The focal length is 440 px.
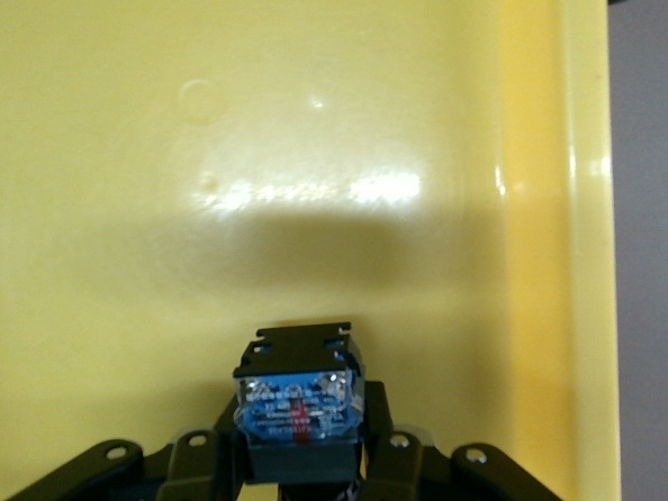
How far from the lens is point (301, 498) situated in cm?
13.0

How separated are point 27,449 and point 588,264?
0.216m

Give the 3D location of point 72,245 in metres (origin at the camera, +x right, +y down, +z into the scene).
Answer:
(-0.098, -0.002, 0.163)

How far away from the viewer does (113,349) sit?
166mm

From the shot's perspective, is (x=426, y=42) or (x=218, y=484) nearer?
(x=218, y=484)

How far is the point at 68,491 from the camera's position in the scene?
0.097m

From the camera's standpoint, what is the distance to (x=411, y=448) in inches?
4.45

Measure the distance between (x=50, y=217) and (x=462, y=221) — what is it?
0.504 feet

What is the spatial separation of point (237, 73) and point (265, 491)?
15.9 cm

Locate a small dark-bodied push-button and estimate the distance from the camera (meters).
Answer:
(297,406), 0.117 meters

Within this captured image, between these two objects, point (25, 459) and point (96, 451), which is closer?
point (96, 451)

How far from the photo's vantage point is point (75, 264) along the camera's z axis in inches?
6.45

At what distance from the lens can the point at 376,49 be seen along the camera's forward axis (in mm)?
158

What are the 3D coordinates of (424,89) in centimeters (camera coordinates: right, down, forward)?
(3.3, -5.9, 15.8)

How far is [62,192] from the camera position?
162 mm

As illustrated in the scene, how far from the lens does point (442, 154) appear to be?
6.29 inches

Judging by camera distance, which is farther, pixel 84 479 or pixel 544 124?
pixel 544 124

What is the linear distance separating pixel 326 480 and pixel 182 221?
10.1cm
